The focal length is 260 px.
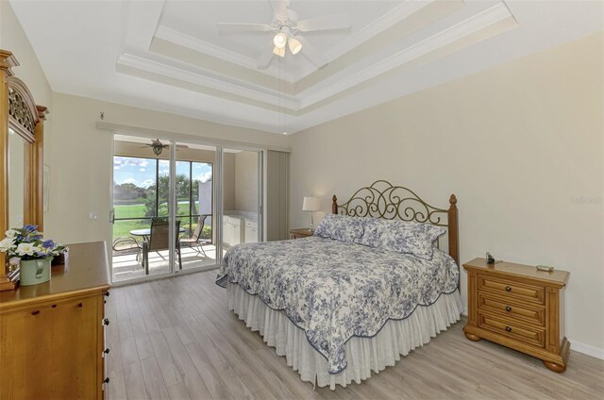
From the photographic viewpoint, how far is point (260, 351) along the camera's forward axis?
2287 millimetres

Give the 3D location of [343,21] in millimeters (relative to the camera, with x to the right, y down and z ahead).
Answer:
(311, -1353, 2004)

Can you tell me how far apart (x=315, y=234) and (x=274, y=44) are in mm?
2510

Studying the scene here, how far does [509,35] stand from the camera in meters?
2.24

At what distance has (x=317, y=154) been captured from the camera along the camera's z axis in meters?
4.96

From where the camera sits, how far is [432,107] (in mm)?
3221

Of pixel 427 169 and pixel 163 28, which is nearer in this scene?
pixel 163 28

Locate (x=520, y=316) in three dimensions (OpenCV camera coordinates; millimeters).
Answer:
(1803, 962, 2186)

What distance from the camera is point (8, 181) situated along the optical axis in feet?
4.19

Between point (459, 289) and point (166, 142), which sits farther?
point (166, 142)

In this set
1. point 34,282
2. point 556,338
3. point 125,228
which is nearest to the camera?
point 34,282

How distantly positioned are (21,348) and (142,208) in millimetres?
3242

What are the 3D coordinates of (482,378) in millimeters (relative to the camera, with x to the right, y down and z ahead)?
(1321, 1307, 1937)

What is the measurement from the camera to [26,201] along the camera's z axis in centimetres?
192

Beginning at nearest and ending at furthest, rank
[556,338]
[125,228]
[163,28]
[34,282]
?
[34,282]
[556,338]
[163,28]
[125,228]

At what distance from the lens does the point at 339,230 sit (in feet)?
11.7

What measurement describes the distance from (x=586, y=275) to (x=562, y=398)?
3.49 ft

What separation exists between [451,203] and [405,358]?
173 cm

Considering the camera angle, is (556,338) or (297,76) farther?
(297,76)

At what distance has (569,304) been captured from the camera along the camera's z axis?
7.58ft

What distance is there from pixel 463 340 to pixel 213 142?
14.5 feet

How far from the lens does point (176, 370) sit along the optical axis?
2.04 m

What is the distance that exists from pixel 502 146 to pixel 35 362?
3764 mm
